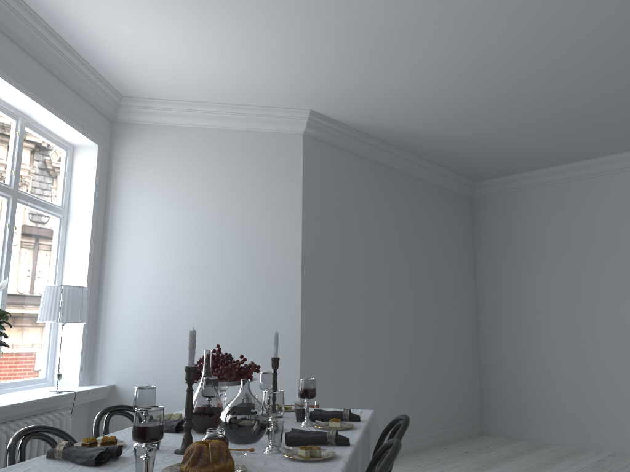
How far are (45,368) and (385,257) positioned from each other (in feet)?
11.3

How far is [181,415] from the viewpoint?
264cm

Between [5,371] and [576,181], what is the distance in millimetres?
6346

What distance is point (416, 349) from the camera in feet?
20.4

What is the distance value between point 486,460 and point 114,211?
14.5ft

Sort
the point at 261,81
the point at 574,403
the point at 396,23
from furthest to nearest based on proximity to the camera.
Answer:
the point at 574,403, the point at 261,81, the point at 396,23

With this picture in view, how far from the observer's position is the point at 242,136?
16.9ft

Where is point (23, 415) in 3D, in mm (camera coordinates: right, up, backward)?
(-1853, -1145, -3471)

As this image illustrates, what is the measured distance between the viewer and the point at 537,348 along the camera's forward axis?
6.78 m

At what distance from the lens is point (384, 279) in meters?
5.93

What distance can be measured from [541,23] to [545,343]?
4.30 meters

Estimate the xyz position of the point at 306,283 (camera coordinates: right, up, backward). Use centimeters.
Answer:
(-8, -43, -503)

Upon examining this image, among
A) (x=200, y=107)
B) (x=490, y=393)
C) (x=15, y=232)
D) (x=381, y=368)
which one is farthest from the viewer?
(x=490, y=393)

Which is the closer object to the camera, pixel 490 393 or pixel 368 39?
pixel 368 39

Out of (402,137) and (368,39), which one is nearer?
(368,39)

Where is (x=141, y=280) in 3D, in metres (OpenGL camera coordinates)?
(-1.52, -0.39, -4.76)

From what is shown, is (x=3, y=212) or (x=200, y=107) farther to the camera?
(x=200, y=107)

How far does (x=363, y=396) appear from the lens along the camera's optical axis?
214 inches

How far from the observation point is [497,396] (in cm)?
704

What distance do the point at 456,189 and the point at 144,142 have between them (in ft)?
13.7

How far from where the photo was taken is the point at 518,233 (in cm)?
714

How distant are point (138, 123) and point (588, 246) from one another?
17.2 ft

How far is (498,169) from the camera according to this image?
6.96m
